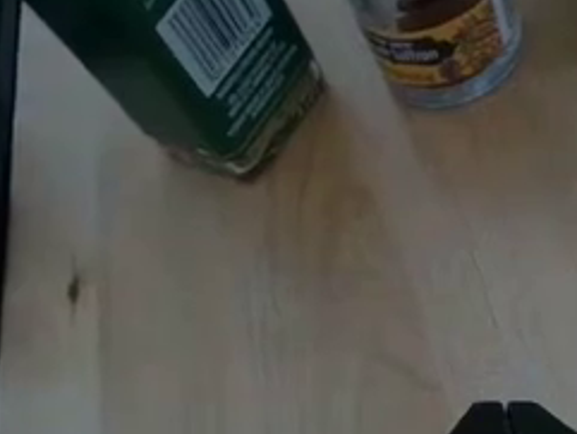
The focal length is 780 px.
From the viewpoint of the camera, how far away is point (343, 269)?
0.197 m

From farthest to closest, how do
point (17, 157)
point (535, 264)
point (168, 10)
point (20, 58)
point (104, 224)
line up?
point (20, 58)
point (17, 157)
point (104, 224)
point (168, 10)
point (535, 264)

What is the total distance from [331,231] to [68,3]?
8.1cm

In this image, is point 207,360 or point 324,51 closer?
point 207,360

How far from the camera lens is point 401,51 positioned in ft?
0.649

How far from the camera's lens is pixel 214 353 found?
7.86 inches

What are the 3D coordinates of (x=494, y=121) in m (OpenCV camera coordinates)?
(0.054, -0.025, 0.202)

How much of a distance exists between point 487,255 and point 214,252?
0.076 m

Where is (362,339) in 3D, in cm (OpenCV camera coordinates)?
(1.8, 2.9, 18.3)

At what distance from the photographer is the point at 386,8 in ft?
0.622

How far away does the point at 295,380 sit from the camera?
185 mm

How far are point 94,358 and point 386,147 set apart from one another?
0.096 meters

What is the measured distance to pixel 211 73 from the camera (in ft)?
0.678

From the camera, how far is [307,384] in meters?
0.183

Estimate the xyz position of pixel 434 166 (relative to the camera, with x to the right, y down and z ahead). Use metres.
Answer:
(0.038, -0.013, 0.202)

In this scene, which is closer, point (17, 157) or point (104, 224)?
point (104, 224)

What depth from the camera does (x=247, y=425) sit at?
0.184m

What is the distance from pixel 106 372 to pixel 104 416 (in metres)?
0.012

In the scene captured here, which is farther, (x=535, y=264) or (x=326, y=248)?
(x=326, y=248)

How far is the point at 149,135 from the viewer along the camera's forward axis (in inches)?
9.56

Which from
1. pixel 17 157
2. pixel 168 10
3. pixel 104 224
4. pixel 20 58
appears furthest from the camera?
pixel 20 58
